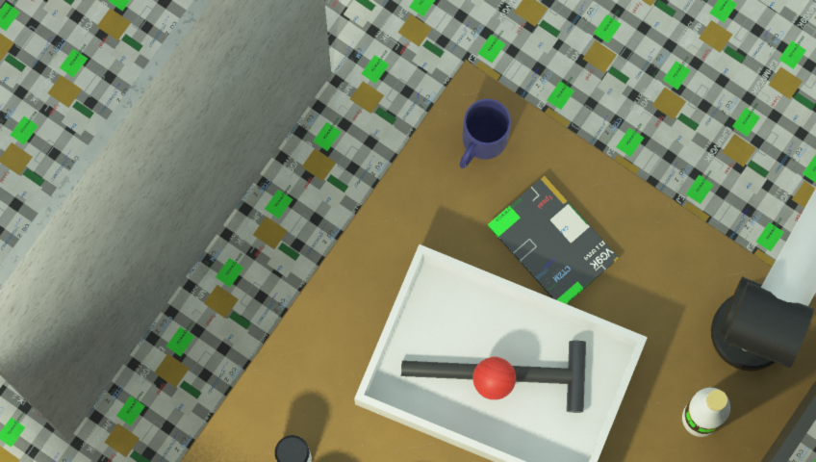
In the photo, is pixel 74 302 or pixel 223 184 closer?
pixel 74 302

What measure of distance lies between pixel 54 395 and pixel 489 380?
885 millimetres

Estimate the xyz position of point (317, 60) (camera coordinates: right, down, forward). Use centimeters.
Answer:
(-16.4, -30.7, 540.1)

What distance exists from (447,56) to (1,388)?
3.405 feet

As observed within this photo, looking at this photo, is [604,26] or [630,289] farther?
[604,26]

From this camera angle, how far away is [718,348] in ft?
15.300

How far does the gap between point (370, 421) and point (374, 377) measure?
6.8 centimetres

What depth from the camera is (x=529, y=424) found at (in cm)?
466.9

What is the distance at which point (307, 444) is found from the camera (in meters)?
4.536

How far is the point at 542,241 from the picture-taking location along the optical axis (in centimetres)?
470.9

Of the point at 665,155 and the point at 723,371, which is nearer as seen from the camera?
the point at 723,371

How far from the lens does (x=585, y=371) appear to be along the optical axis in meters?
4.685

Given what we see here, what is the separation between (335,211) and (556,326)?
98.9 centimetres

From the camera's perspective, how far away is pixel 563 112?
221.70 inches

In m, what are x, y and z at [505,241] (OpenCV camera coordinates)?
(0.153, 0.016, 4.709)

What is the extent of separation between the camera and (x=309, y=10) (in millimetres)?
5026

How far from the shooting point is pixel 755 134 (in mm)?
5625
